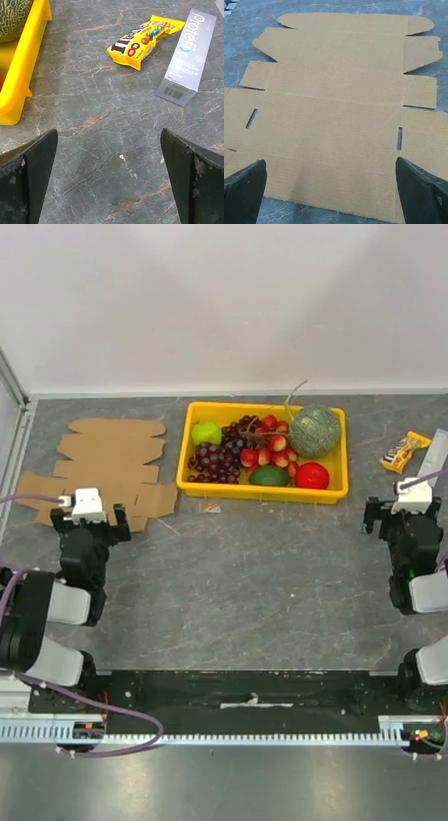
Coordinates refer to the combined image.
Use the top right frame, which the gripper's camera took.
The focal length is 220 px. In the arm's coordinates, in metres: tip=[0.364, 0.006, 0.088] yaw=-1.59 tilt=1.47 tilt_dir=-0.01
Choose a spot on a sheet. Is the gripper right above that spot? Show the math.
Sheet: pixel (330, 108)
Going straight down, the gripper lands at: (337, 202)
Gap right in the picture ≈ -0.006 m
Gap up in the picture ≈ 0.114 m
Picture right, in the arm's axes = (cos(yaw), sin(yaw)) = (cos(-1.59), sin(-1.59)) = (-0.019, -1.000)
Picture up, in the arm's axes = (-sin(yaw), cos(yaw)) = (1.000, -0.019)
Move = gap right · picture right + gap up · picture up = -0.006 · (-0.019, -1.000) + 0.114 · (1.000, -0.019) = (0.114, 0.004) m
Target = tip + move = (0.364, 0.006) + (0.114, 0.004) = (0.478, 0.010) m
Length of the move = √(0.114² + 0.004²) = 0.114 m
Lined up (within 0.02 m)? 0.114 ≥ 0.02, so no
